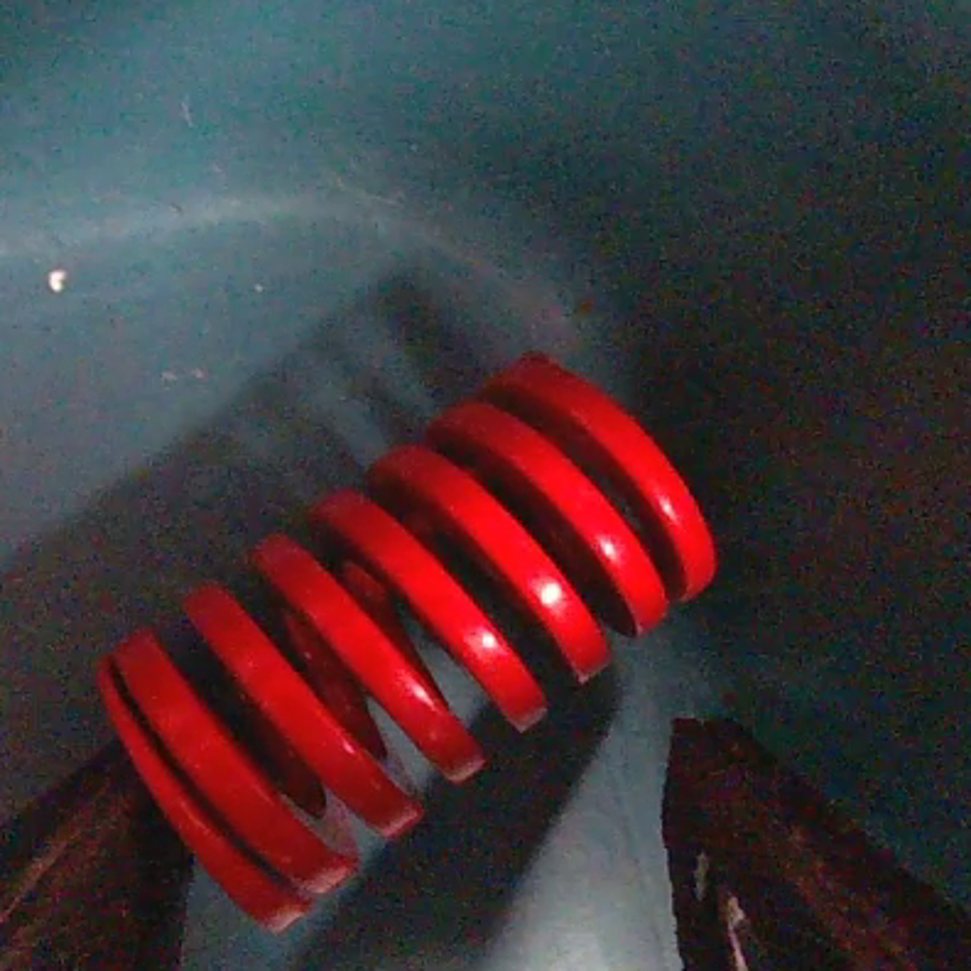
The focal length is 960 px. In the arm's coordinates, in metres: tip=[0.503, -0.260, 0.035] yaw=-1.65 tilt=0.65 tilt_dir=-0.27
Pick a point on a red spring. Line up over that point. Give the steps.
Red spring: at (543, 447)
Going straight down, the gripper lands at: (428, 764)
Gap right in the picture ≈ 0.007 m
Gap up in the picture ≈ 0.029 m
Picture right, in the arm's axes = (cos(yaw), sin(yaw)) = (cos(-1.65), sin(-1.65)) = (-0.079, -0.997)
Picture up, in the arm's axes = (-sin(yaw), cos(yaw)) = (0.997, -0.079)
Move = gap right × picture right + gap up × picture up = 0.007 × (-0.079, -0.997) + 0.029 × (0.997, -0.079) = (0.028, -0.009) m
New position = tip + move = (0.503, -0.260) + (0.028, -0.009) = (0.531, -0.269) m
Length of the move = √(0.028² + (-0.009)²) = 0.029 m
Lined up to begin with (within 0.02 m)? 0.029 ≥ 0.02, so no
